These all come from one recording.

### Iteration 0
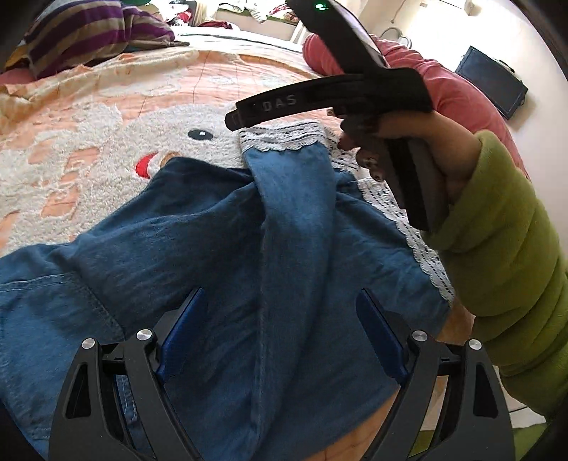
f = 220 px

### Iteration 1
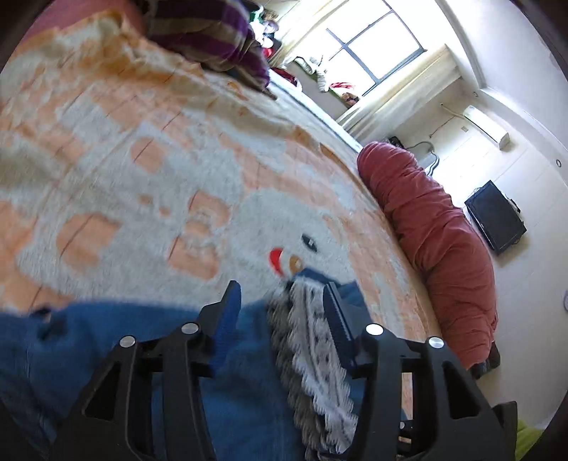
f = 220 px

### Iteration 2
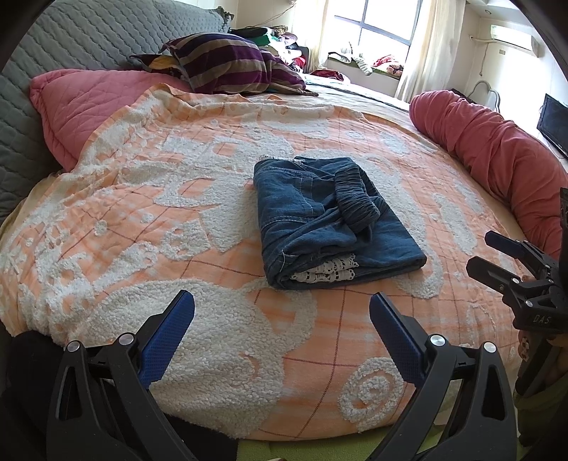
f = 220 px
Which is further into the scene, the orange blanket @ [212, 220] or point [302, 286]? The orange blanket @ [212, 220].
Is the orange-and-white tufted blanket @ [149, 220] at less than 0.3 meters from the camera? Yep.
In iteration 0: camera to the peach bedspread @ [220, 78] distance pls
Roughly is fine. 0.35 meters.
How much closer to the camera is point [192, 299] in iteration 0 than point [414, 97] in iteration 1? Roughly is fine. 2.08 meters.
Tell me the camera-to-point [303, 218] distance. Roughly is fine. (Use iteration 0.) 0.16 meters.
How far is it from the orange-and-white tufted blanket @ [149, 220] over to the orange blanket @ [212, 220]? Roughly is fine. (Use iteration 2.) 0.08 meters.
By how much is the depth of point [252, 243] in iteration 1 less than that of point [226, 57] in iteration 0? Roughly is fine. 0.17 meters.
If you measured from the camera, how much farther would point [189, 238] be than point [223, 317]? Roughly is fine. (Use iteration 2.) 0.06 meters.
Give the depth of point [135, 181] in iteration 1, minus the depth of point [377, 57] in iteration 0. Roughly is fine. 0.08 meters.
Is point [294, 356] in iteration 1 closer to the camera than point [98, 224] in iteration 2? Yep.
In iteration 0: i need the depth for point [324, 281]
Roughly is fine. 0.15 meters.
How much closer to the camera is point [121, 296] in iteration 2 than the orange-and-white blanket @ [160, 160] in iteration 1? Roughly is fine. 0.05 meters.
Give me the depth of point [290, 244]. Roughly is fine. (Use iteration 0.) 0.14 meters.
